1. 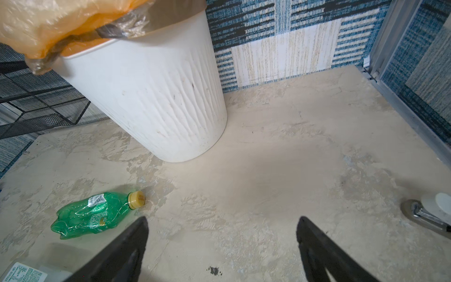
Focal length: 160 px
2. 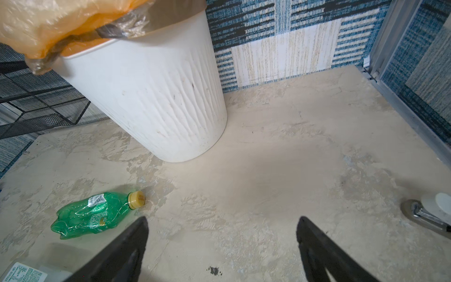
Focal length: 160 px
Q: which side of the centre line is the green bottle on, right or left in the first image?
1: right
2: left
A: 2
